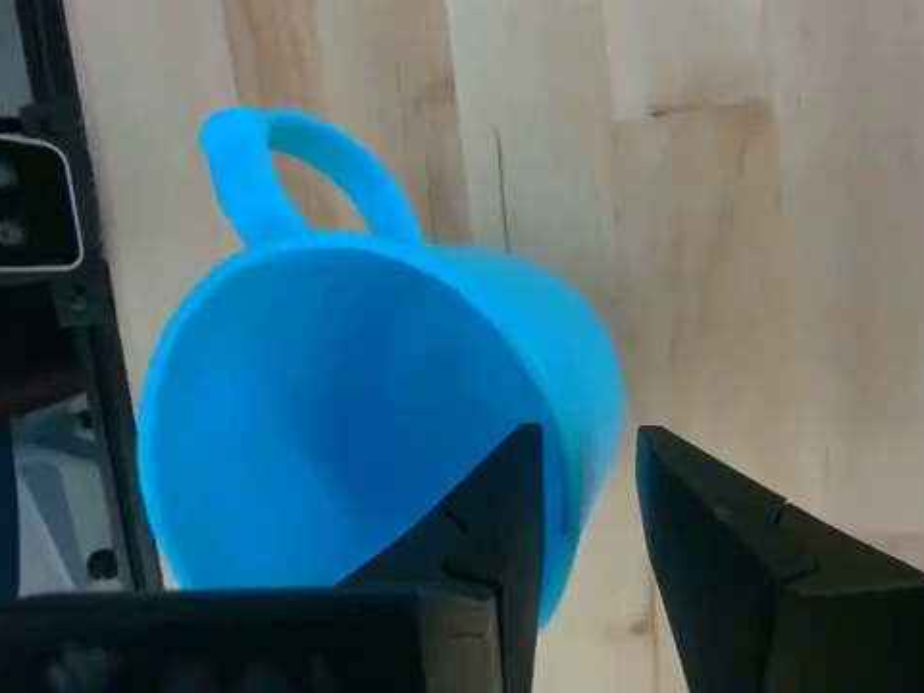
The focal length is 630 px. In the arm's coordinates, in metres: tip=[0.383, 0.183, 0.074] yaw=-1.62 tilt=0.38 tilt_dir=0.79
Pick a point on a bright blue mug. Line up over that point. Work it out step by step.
Bright blue mug: pixel (362, 353)
Going straight down, the gripper lands at: (607, 452)
Error right in the image ≈ -0.075 m
Error up in the image ≈ 0.010 m
Image right, in the arm's axes = (cos(yaw), sin(yaw)) = (cos(-1.62), sin(-1.62)) = (-0.049, -0.999)
Image up, in the arm's axes = (-sin(yaw), cos(yaw)) = (0.999, -0.049)
Move = error right × image right + error up × image up = -0.075 × (-0.049, -0.999) + 0.010 × (0.999, -0.049) = (0.014, 0.074) m
Target = tip + move = (0.383, 0.183) + (0.014, 0.074) = (0.397, 0.257) m
Length of the move = √(0.014² + 0.074²) = 0.075 m
Already lined up (within 0.02 m)? 0.075 ≥ 0.02, so no
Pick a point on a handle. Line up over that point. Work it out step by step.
Handle: pixel (247, 133)
Going straight down, the gripper lands at: (607, 452)
Error right in the image ≈ -0.071 m
Error up in the image ≈ 0.059 m
Image right, in the arm's axes = (cos(yaw), sin(yaw)) = (cos(-1.62), sin(-1.62)) = (-0.049, -0.999)
Image up, in the arm's axes = (-sin(yaw), cos(yaw)) = (0.999, -0.049)
Move = error right × image right + error up × image up = -0.071 × (-0.049, -0.999) + 0.059 × (0.999, -0.049) = (0.062, 0.068) m
Target = tip + move = (0.383, 0.183) + (0.062, 0.068) = (0.445, 0.251) m
Length of the move = √(0.062² + 0.068²) = 0.092 m
Already lined up (within 0.02 m)? 0.092 ≥ 0.02, so no
